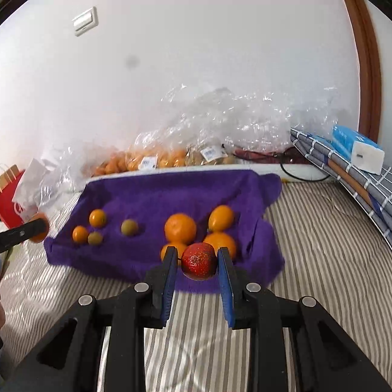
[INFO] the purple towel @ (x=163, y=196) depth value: 35.1cm
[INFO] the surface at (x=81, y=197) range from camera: 33.9cm
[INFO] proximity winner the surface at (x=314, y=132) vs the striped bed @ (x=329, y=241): The striped bed @ (x=329, y=241)
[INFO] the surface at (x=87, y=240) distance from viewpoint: 26.3cm
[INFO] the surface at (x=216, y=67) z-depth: 38.6cm
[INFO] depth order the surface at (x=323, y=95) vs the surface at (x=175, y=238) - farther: The surface at (x=323, y=95)
